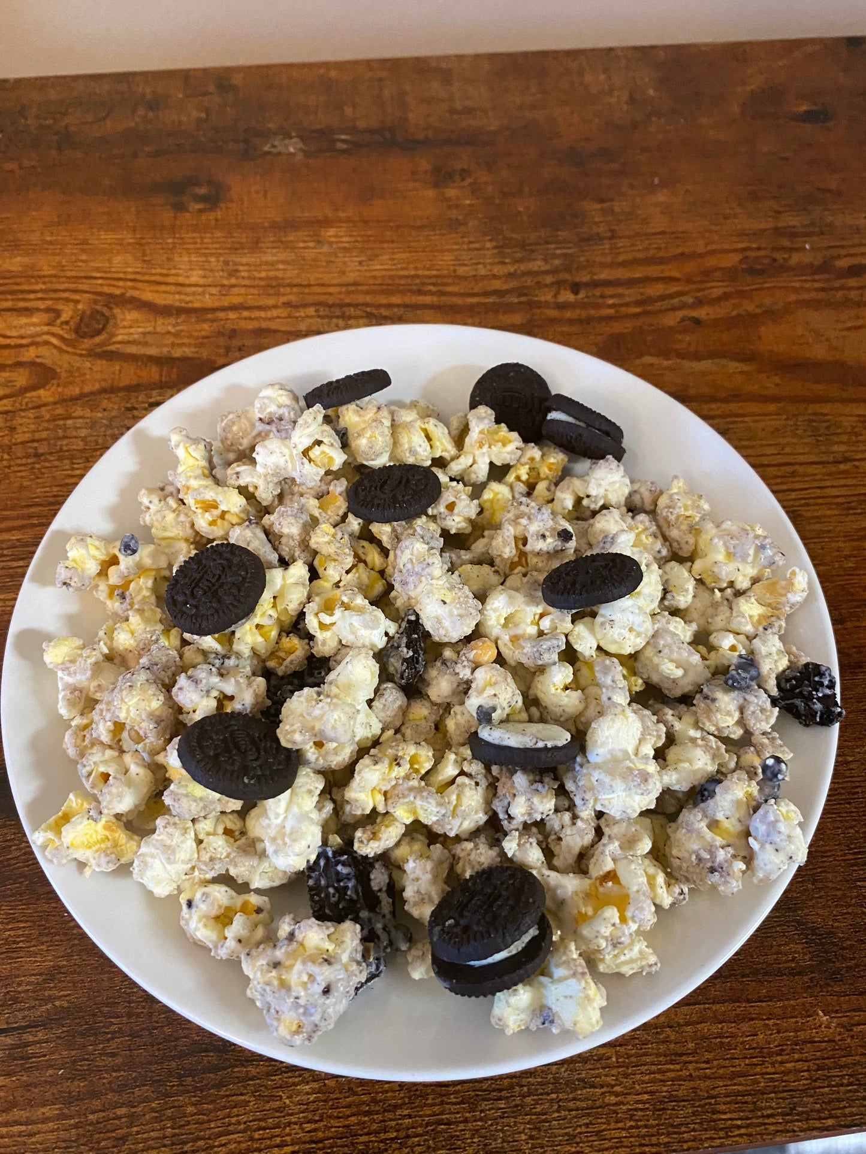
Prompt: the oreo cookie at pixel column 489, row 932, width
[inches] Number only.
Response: 1.1

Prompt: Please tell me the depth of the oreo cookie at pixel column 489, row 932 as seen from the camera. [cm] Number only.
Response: 24.1

